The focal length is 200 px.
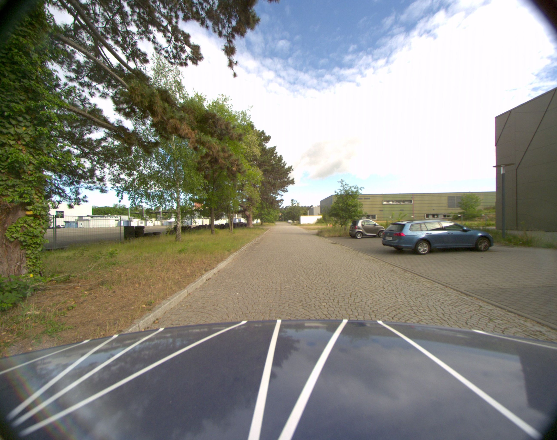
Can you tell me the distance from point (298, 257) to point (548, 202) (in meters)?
19.0

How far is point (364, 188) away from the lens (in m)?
18.9

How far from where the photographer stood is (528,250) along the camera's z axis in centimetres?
870

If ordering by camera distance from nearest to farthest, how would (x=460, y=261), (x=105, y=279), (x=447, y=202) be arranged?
(x=105, y=279)
(x=460, y=261)
(x=447, y=202)

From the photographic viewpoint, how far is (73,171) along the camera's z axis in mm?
3536

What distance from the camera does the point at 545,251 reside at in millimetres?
8317

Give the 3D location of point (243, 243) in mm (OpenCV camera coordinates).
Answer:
(-2410, 1394, 13117)

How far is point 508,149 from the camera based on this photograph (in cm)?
1628

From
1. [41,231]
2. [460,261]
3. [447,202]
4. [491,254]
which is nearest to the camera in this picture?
[41,231]

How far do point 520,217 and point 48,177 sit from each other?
26.0 metres

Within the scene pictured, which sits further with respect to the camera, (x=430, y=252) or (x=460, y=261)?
(x=430, y=252)

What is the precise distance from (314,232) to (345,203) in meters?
7.66

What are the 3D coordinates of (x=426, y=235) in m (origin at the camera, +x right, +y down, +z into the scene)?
(6.29, 0.55, 8.35)

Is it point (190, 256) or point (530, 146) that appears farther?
point (530, 146)

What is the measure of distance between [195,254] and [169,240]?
27.6ft

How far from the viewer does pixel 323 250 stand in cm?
1088

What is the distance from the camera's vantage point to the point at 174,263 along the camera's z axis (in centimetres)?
660

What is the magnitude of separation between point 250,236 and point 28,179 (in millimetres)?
15095

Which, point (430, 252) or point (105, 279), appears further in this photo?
point (430, 252)

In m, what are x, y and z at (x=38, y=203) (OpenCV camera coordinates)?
(-4.12, -0.31, 3.34)

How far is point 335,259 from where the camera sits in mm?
8340

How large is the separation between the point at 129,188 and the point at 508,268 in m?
16.0

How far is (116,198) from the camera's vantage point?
10.3 metres
